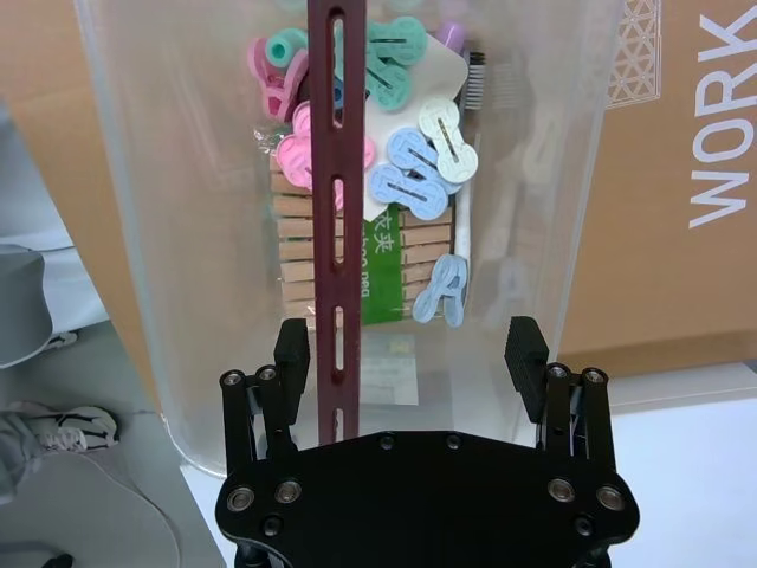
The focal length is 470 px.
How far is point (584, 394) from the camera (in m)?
0.145
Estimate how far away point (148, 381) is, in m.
0.434
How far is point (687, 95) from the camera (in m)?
0.302
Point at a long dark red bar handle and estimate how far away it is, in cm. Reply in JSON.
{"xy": [337, 147], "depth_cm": 16.3}
